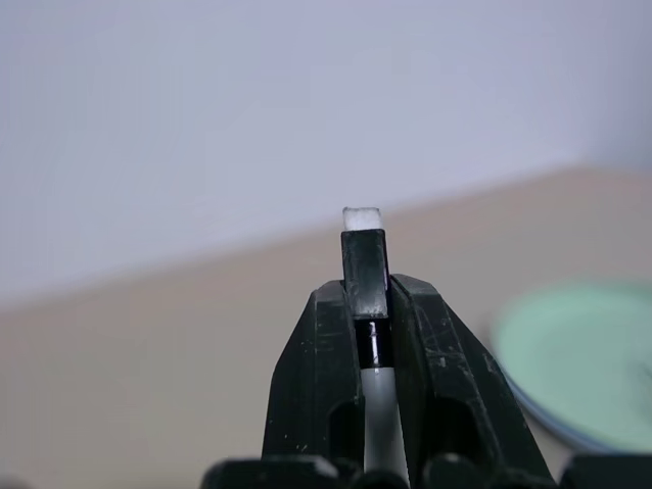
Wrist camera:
In this photo, of the spot at 370,214 and the spot at 330,343, the more distant one is the spot at 370,214.
The spot at 368,416 has a depth from the camera of 8 cm.
Between the spot at 286,349 and the dark cap located at 365,274, the one lying at greater depth is the dark cap located at 365,274.
The photo places the spot at 489,373 at a depth of 7 cm.
Of the spot at 305,355 and the spot at 505,315, the more distant from the viewpoint is the spot at 505,315.
The dark cap located at 365,274 and the spot at 368,416 sit about 3 cm from each other.
Between the spot at 489,373 and the spot at 370,214, the distance is 5 cm.
